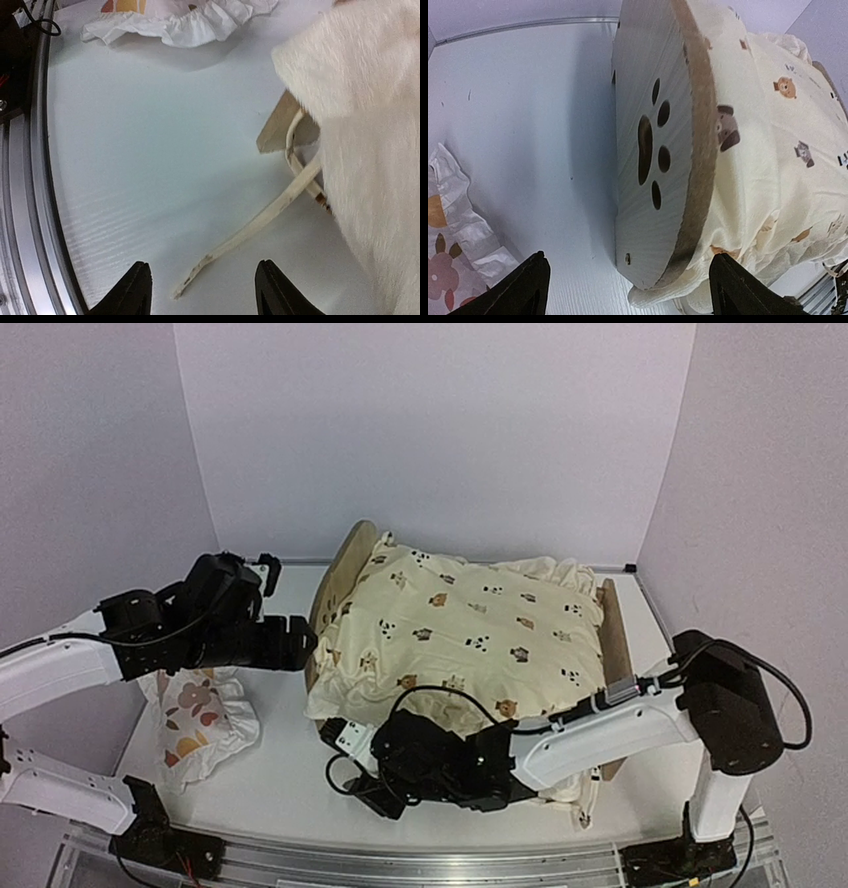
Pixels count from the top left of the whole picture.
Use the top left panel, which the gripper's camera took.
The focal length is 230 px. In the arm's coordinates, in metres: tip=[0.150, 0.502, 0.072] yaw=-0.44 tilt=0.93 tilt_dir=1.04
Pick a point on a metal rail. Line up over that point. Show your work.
Metal rail: pixel (26, 164)
Spot straight below the gripper: (192, 268)
Gap right in the picture ≈ -0.161 m
Gap up in the picture ≈ 0.077 m
Picture right, in the arm's axes = (cos(yaw), sin(yaw)) = (cos(-0.44), sin(-0.44)) = (0.905, -0.426)
Picture up, in the arm's axes = (-sin(yaw), cos(yaw)) = (0.426, 0.905)
Move = gap right × picture right + gap up × picture up = -0.161 × (0.905, -0.426) + 0.077 × (0.426, 0.905) = (-0.113, 0.138) m
New position = tip + move = (0.150, 0.502) + (-0.113, 0.138) = (0.037, 0.640) m
Distance to move = √((-0.113)² + 0.138²) = 0.178 m
Already lined up (within 0.02 m)? 0.178 ≥ 0.02, so no
